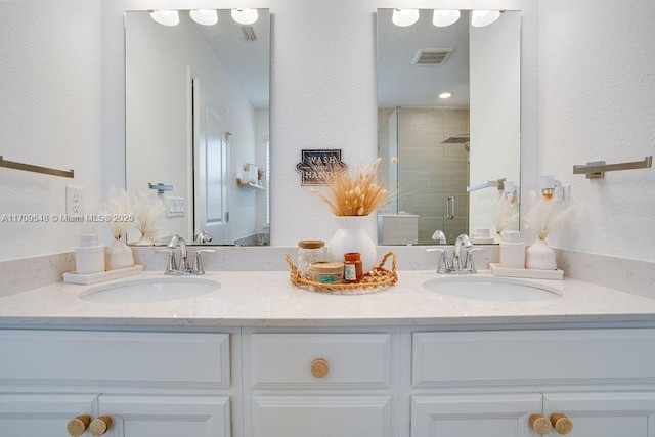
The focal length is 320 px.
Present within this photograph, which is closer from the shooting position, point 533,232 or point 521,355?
point 521,355

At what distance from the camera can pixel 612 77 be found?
99cm

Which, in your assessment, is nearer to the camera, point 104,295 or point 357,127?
point 104,295

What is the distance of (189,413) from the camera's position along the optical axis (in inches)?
30.0

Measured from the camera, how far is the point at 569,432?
2.48 feet

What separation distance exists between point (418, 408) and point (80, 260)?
1174mm

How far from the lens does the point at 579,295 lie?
0.93 metres

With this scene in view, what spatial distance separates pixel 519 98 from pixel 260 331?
53.4 inches

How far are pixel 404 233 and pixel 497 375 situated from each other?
647 mm

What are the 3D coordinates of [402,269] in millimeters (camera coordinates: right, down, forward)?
(308, 210, 1301)

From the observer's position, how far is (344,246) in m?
1.09

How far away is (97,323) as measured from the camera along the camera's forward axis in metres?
0.75

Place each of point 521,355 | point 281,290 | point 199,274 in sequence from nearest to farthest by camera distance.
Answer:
point 521,355
point 281,290
point 199,274

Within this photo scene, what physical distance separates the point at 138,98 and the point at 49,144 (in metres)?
0.37

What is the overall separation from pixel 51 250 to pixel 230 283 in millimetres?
630

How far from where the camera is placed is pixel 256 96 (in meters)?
1.30

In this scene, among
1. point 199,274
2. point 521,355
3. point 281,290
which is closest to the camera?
point 521,355

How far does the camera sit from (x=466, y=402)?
2.51ft

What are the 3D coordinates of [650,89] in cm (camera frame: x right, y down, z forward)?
(90, -36, 88)

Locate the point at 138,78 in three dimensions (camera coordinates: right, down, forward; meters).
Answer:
(-0.78, -0.58, 1.31)

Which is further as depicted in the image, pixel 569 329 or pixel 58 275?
pixel 58 275

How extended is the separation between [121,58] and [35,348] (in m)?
1.12

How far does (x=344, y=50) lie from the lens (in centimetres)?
129
